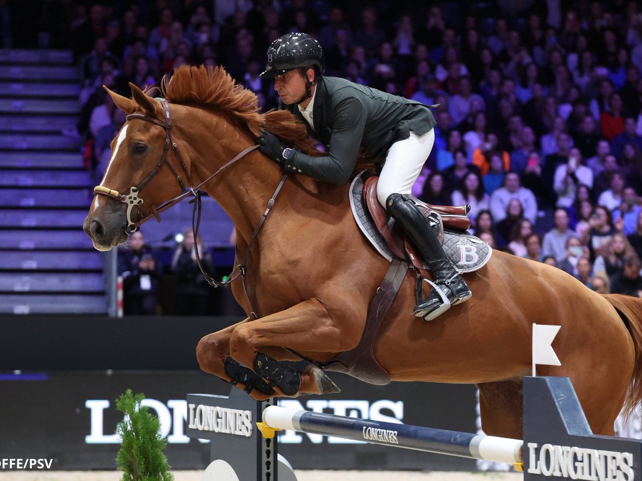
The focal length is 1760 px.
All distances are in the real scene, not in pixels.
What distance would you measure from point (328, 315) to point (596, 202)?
546 inches

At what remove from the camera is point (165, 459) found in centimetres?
962

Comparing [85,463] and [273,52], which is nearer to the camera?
[273,52]

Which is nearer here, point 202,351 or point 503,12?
point 202,351

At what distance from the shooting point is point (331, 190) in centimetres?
821

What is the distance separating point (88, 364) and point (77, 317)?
1.45ft

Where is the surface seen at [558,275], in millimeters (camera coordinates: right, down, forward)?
(1200, 175, 8882)

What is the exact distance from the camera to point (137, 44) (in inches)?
875

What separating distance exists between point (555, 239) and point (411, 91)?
189 inches

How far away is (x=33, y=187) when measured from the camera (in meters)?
22.0

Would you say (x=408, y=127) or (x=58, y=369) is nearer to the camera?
(x=408, y=127)

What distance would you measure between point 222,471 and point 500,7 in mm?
19487

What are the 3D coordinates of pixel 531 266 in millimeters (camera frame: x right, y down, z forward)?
(1057, 131, 8805)

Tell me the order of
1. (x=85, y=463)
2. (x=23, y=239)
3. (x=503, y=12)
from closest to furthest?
(x=85, y=463) → (x=23, y=239) → (x=503, y=12)

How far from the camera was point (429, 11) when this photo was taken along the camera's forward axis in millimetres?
25754

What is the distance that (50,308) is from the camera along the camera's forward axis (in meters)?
19.1

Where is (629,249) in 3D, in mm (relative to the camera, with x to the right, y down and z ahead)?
(3195, 90, 18195)

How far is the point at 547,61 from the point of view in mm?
24180

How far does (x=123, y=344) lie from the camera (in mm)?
15326

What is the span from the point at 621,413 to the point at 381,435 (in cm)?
389

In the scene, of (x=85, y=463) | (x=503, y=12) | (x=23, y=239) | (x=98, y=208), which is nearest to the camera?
(x=98, y=208)

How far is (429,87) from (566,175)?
8.02ft

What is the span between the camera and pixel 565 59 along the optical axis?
80.7 feet
